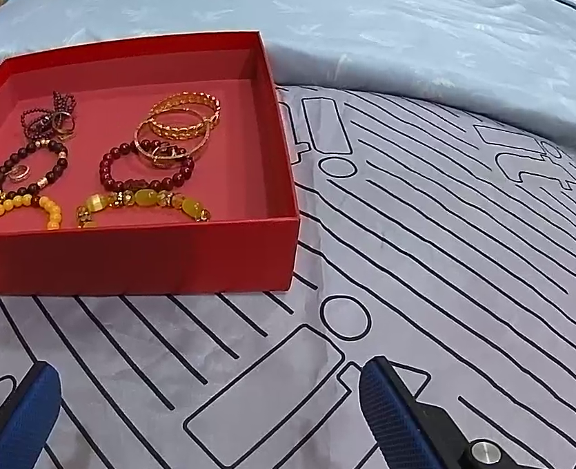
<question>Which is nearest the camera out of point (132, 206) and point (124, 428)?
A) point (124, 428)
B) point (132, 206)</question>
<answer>A</answer>
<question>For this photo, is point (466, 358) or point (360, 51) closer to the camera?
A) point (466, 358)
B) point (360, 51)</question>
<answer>A</answer>
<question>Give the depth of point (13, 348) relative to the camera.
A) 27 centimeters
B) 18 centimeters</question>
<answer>B</answer>
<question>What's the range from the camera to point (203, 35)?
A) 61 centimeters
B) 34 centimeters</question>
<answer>B</answer>
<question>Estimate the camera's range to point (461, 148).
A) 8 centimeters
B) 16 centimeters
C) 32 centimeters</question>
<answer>C</answer>
